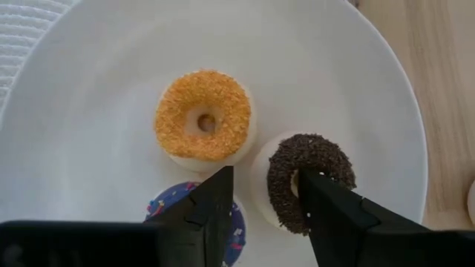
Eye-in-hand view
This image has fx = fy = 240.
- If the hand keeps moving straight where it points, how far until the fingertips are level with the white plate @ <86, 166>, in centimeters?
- 1.3 centimeters ahead.
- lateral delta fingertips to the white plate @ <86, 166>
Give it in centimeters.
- Best guess: 8.9 centimeters left.
